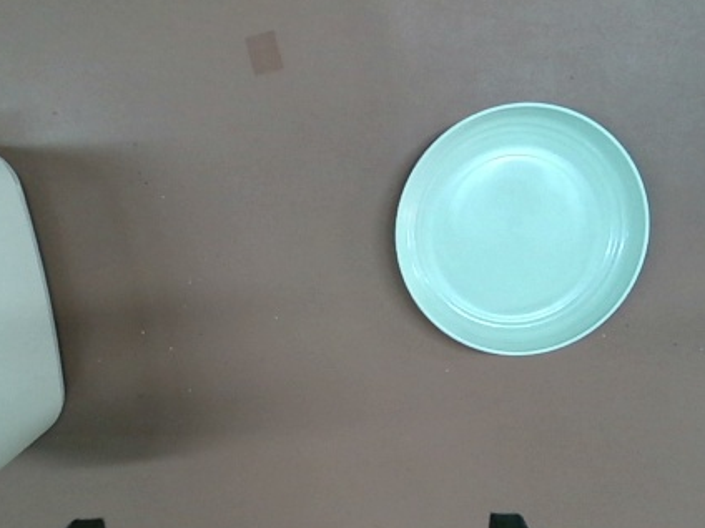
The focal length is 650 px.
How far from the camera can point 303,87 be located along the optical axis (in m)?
0.52

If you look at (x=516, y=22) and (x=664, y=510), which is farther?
(x=664, y=510)

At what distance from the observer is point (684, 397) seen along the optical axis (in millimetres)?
553

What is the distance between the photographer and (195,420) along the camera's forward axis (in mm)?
559

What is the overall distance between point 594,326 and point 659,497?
0.18m

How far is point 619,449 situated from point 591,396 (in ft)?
0.18

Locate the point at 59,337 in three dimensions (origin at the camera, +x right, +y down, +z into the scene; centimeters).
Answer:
(-25.3, 6.4, 54.8)

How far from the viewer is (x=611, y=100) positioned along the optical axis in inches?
20.41

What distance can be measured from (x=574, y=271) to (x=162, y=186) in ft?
1.13

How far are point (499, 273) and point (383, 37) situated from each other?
21.0cm

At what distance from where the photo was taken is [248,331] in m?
0.55

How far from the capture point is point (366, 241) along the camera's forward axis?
535 millimetres

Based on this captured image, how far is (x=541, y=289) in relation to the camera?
20.95 inches

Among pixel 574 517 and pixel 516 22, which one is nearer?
pixel 516 22

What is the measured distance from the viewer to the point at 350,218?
20.97 inches

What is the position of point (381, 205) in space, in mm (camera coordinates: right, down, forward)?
(24, -48, 531)

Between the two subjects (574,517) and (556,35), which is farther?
(574,517)

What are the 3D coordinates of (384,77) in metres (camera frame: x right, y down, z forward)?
(0.026, -0.148, 0.516)

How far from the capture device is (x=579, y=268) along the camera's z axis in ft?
1.74

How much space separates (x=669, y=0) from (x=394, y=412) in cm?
39.7

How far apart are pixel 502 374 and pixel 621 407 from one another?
0.11 meters
